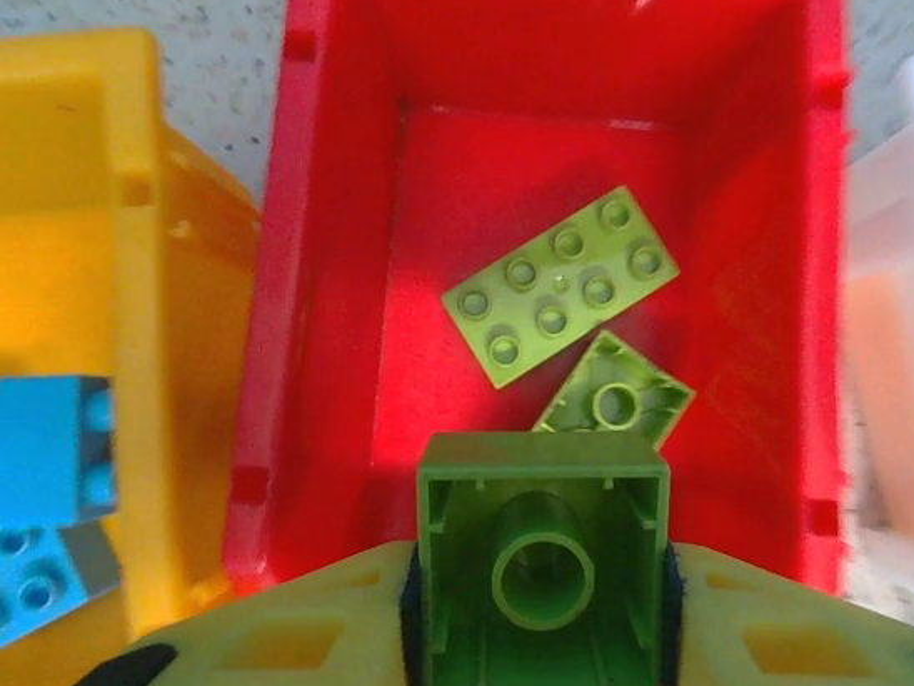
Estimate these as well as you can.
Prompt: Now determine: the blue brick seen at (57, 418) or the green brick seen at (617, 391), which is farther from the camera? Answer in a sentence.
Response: Given the blue brick seen at (57, 418) and the green brick seen at (617, 391), the farther one from the lens is the green brick.

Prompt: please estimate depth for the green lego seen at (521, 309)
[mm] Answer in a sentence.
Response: In camera coordinates, the green lego seen at (521, 309) has a depth of 185 mm.

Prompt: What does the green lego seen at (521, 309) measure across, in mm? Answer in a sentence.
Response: Edge to edge, the green lego seen at (521, 309) spans 30 mm.

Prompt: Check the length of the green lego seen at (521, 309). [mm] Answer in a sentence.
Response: Measured along its longest side, the green lego seen at (521, 309) is about 63 mm.

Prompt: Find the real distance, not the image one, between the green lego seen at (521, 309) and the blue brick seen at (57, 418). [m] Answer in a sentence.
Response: The green lego seen at (521, 309) and the blue brick seen at (57, 418) are 0.112 m apart.

